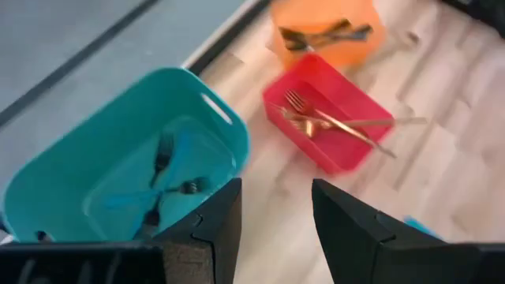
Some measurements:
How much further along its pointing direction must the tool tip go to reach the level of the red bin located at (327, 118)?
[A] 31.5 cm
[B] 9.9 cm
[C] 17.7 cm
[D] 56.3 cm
[A]
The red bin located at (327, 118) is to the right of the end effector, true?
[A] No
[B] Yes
[B]
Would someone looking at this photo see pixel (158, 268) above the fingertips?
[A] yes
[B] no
[B]
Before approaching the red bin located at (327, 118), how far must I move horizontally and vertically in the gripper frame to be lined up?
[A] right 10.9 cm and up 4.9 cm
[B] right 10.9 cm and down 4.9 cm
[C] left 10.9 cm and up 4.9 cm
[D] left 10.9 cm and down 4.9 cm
[B]
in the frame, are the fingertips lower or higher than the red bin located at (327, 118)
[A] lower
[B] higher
[A]
